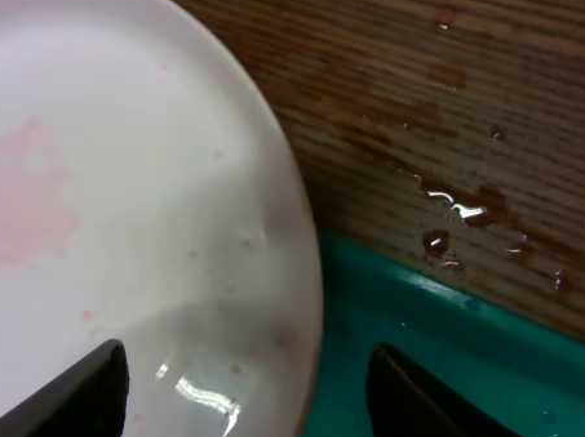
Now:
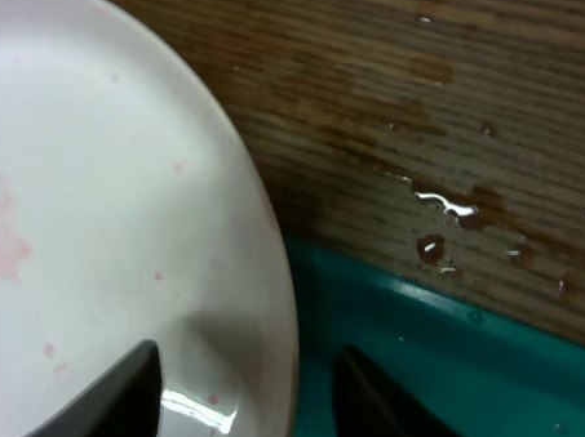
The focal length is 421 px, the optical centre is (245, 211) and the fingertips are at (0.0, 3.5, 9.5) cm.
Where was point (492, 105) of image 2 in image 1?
[503, 110]
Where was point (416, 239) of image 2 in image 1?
[423, 233]
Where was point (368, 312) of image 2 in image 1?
[373, 296]
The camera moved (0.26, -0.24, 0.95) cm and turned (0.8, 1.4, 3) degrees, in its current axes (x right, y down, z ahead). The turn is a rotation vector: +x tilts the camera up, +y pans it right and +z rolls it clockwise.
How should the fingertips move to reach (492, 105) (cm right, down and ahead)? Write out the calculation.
Same point in image 1: (503, 110)
Lens distortion: small
Without the rotation = (503, 110) rotated by (-0.8, -1.4, -3) degrees = (483, 105)
Parallax in x = 483 - 492 = -9 px, too small to triangulate
Estimated depth ≈ 12.0 cm
Right of the camera = (x - centre x) * depth / focal length = (492 - 245) * 12.0 / 421 = 7.0 cm
Down from the camera = (y - centre y) * depth / focal length = (105 - 211) * 12.0 / 421 = -3.0 cm
From the fingertips = (right, down, depth) - fingertips = (7.0, -3.0, 12.0) - (0.0, 3.5, 9.5) = (7.0, -6.5, 2.5) cm
Between the fingers? no
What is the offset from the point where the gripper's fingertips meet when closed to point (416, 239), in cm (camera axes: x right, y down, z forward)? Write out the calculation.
Same point in image 1: (423, 233)
Lens distortion: small
Without the rotation = (423, 233) rotated by (-0.8, -1.4, -3) degrees = (412, 230)
Parallax in y = 230 - 239 = -9 px, too small to triangulate
Estimated depth ≈ 11.8 cm
Right of the camera = (x - centre x) * depth / focal length = (416 - 245) * 11.8 / 421 = 4.8 cm
Down from the camera = (y - centre y) * depth / focal length = (239 - 211) * 11.8 / 421 = 0.8 cm
From the fingertips = (right, down, depth) - fingertips = (4.8, 0.8, 11.8) - (0.0, 3.5, 9.5) = (4.8, -2.7, 2.3) cm
Between the fingers? no
